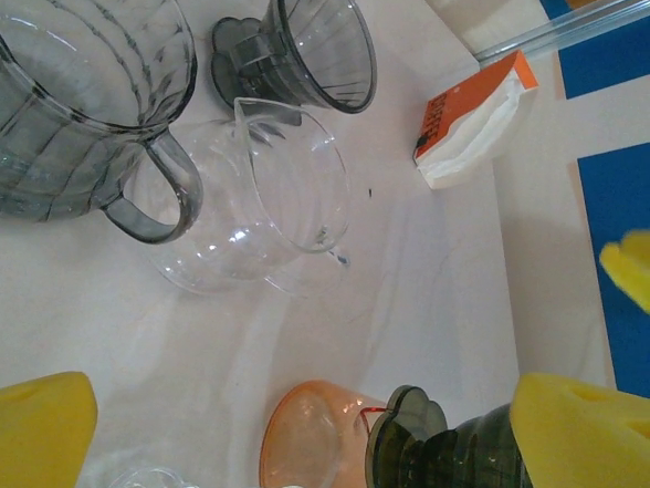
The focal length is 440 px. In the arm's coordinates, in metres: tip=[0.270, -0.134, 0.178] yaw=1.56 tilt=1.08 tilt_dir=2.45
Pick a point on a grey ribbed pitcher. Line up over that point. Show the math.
Grey ribbed pitcher: at (69, 62)
Going straight down, the gripper lands at: (32, 383)
Offset right in the image ≈ -0.011 m, after correcting for the viewing angle (in raw pixels, the point is right of the landing spot)
Offset up in the image ≈ 0.164 m
Image right, in the arm's axes = (cos(yaw), sin(yaw)) = (cos(1.56), sin(1.56)) = (0.011, 1.000)
Image up, in the arm's axes = (-sin(yaw), cos(yaw)) = (-1.000, 0.011)
Move = offset right * image right + offset up * image up = -0.011 * (0.011, 1.000) + 0.164 * (-1.000, 0.011) = (-0.164, -0.009) m
New position = tip + move = (0.270, -0.134) + (-0.164, -0.009) = (0.106, -0.143) m
Length of the move = sqrt((-0.164)^2 + (-0.009)^2) = 0.164 m
Lined up before moving (within 0.02 m)? 0.164 >= 0.02, so no
